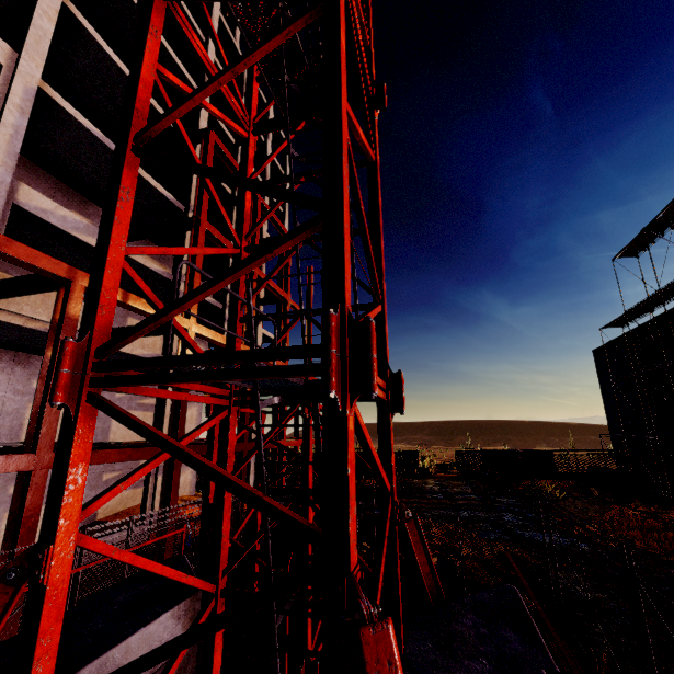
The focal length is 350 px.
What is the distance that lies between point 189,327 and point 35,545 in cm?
945

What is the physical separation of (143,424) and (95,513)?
18333 mm

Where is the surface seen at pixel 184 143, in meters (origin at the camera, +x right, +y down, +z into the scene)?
(-2.06, -2.62, 4.72)

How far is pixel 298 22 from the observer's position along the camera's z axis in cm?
354

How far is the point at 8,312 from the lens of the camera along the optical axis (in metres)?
10.2

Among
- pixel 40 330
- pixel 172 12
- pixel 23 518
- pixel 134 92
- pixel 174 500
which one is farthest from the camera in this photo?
pixel 40 330

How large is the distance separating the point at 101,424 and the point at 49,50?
639 inches

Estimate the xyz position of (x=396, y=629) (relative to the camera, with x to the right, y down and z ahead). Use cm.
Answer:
(66, 326, 392)

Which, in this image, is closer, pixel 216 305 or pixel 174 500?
pixel 174 500

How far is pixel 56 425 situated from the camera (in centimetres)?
729

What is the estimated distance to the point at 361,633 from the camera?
1.81 meters

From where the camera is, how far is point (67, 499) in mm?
2797

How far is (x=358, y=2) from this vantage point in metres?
5.25

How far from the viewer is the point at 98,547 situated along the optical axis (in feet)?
10.0

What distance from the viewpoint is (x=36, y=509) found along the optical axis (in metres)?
6.81

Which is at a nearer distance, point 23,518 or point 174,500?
point 23,518

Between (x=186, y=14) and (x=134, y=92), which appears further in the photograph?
(x=186, y=14)

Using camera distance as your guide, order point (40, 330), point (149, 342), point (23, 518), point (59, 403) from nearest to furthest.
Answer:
point (59, 403) → point (23, 518) → point (40, 330) → point (149, 342)

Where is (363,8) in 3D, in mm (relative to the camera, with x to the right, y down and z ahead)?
(444, -5608, 5955)

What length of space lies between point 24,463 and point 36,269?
3.98m

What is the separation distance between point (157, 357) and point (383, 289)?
310 centimetres

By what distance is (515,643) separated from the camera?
3.40 m

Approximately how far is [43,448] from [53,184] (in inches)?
562
